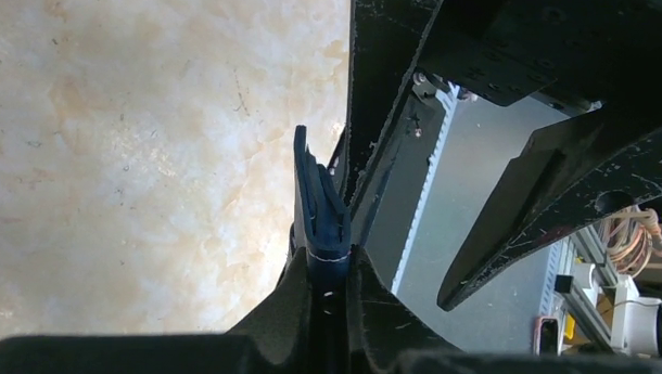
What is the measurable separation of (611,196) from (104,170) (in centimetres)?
23.9

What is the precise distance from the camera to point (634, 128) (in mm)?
107

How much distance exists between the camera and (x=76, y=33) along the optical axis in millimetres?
249

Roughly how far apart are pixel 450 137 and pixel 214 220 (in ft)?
1.024

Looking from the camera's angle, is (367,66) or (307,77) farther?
(307,77)

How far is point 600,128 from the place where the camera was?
0.407 feet

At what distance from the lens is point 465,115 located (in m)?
0.550

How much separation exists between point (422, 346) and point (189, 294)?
24.1 cm

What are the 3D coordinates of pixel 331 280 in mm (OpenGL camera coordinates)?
(0, -22, -111)

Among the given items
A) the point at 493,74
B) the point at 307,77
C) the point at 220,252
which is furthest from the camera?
the point at 307,77

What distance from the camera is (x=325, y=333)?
0.108m

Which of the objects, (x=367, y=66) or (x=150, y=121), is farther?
(x=150, y=121)

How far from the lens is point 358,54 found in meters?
0.122

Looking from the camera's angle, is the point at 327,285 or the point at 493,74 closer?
the point at 327,285

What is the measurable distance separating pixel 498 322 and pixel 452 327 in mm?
117

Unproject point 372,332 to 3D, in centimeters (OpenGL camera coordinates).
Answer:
(0.7, -2.6, -8.2)

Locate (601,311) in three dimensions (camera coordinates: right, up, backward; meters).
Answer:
(0.534, -0.246, -0.908)

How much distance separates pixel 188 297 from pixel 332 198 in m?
0.199

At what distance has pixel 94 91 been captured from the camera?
0.835ft

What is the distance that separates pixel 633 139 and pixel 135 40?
0.258 metres

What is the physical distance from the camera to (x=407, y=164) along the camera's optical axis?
1.500ft

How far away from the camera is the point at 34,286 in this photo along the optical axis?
0.228 meters

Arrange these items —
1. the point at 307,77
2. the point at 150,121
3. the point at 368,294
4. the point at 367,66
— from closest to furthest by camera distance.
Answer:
the point at 368,294 < the point at 367,66 < the point at 150,121 < the point at 307,77
